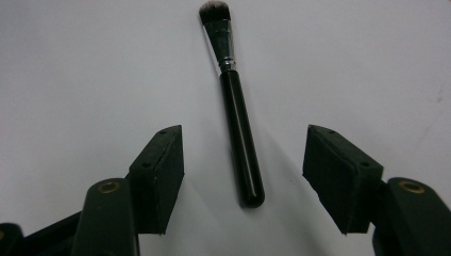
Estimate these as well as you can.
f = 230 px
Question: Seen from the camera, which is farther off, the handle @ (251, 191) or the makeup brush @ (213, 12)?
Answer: The makeup brush

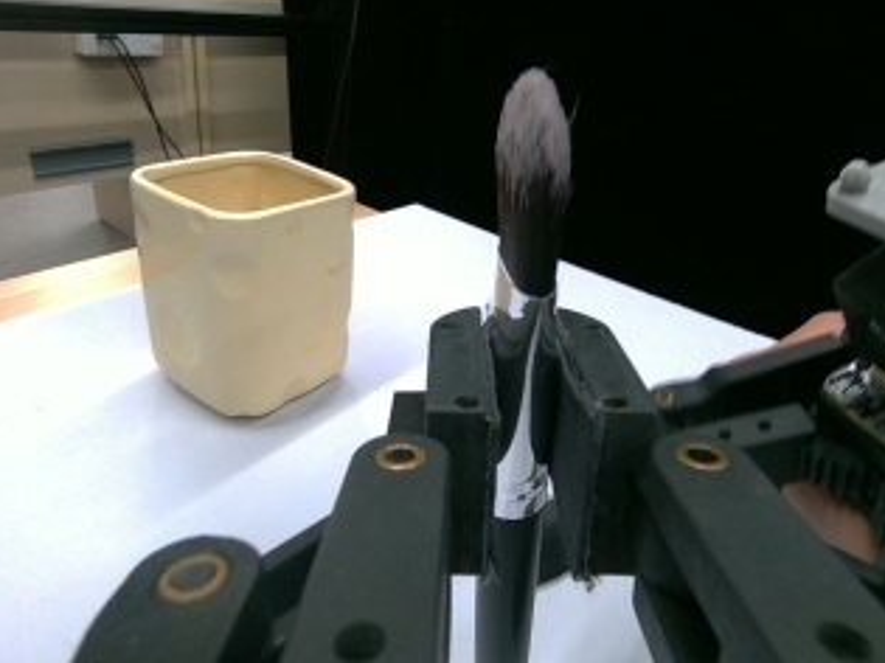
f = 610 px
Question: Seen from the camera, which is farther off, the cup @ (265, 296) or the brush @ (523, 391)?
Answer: The cup

